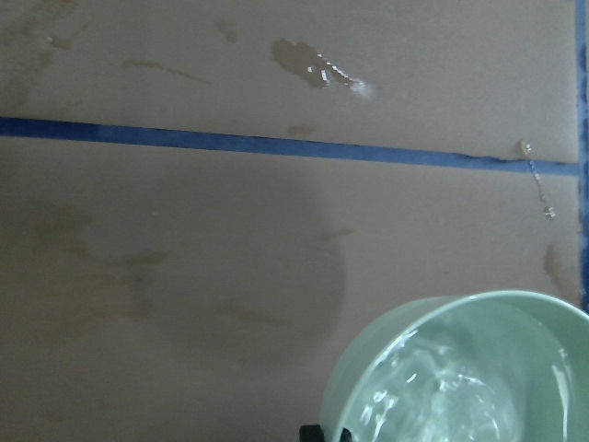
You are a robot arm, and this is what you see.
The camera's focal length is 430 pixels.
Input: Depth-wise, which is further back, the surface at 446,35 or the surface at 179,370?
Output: the surface at 446,35
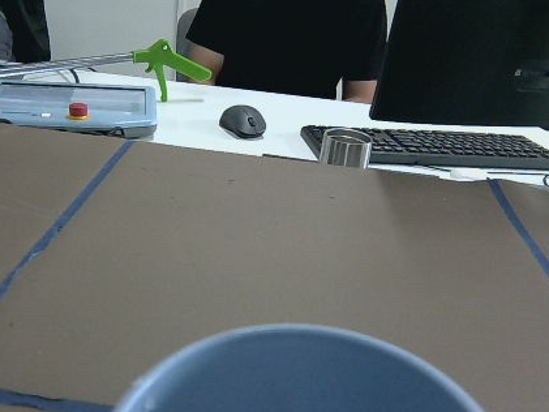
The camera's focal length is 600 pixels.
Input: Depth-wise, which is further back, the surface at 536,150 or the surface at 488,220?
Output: the surface at 536,150
